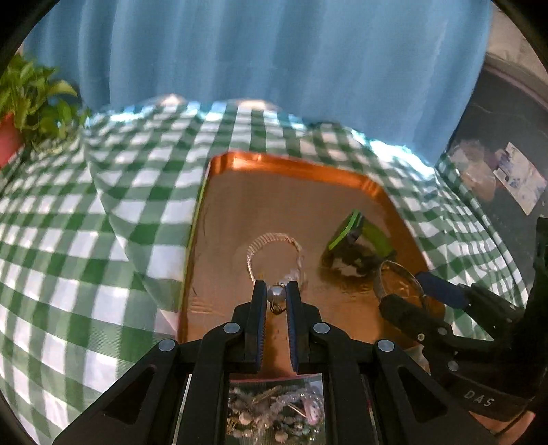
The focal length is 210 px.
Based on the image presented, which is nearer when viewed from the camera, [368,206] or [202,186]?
[202,186]

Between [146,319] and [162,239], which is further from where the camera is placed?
[162,239]

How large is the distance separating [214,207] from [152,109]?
0.371m

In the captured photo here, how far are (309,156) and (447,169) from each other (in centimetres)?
48.6

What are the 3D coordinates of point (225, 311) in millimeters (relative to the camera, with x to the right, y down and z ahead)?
(-37, 60, 148)

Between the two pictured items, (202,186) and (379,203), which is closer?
(202,186)

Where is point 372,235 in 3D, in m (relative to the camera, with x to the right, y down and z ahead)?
(0.098, 0.004, 0.196)

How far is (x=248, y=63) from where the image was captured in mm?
337

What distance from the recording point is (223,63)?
308mm

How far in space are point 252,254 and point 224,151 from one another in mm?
170

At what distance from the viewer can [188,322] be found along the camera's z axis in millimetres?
134

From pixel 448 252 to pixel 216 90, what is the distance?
52.4 cm

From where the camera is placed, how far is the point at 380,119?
38.5cm

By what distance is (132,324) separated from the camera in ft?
0.387

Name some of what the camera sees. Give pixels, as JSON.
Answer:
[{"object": "thin beaded bracelet", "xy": [274, 240]}]

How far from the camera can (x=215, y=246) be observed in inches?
7.21

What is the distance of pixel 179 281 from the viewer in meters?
0.149

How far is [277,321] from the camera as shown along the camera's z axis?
0.496 feet
